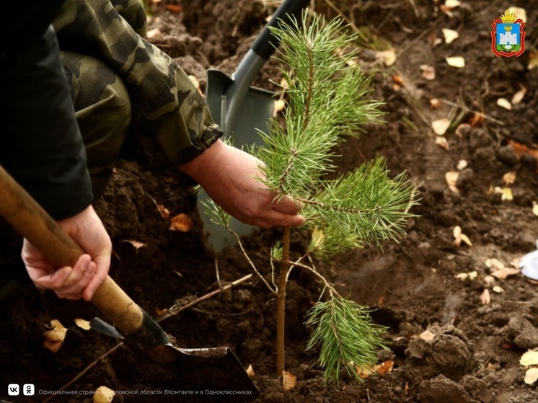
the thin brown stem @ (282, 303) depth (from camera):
129.4 centimeters.
